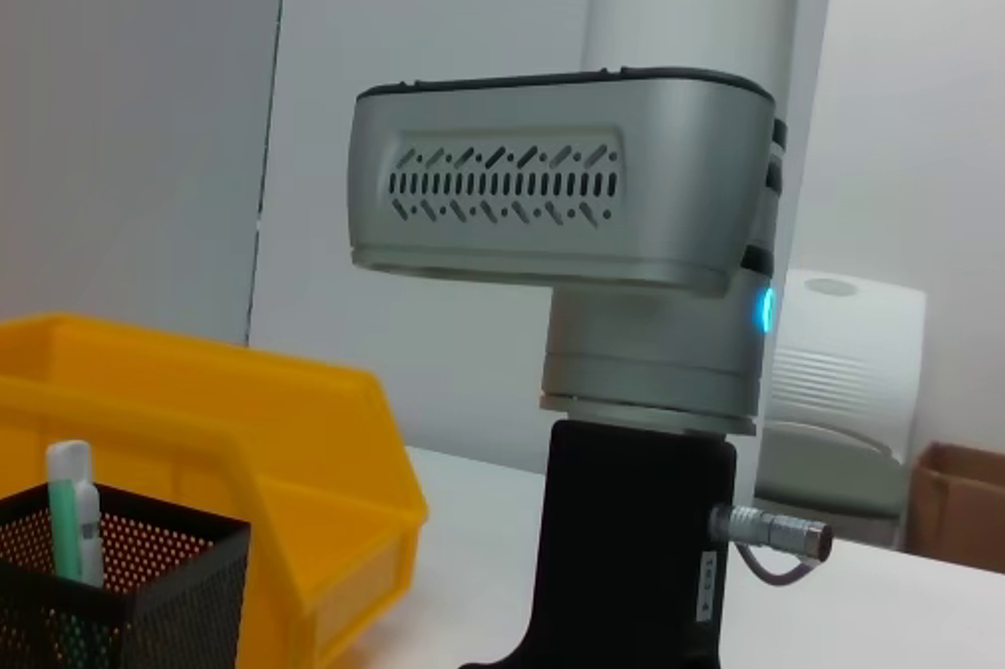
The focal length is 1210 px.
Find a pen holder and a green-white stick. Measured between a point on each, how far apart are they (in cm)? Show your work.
Pen holder: pixel (72, 632), depth ≈ 31.5 cm
Green-white stick: pixel (72, 516), depth ≈ 36.9 cm
Difference across the image ≈ 2.3 cm
Depth difference = 36.9 − 31.5 = 5.4 cm
Straight-line distance = √(difference across the image² + depth difference²) = √(2.3² + 5.4²) = 5.9 cm
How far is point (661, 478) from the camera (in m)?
0.29
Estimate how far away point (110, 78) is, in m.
0.74
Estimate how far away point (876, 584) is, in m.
0.70
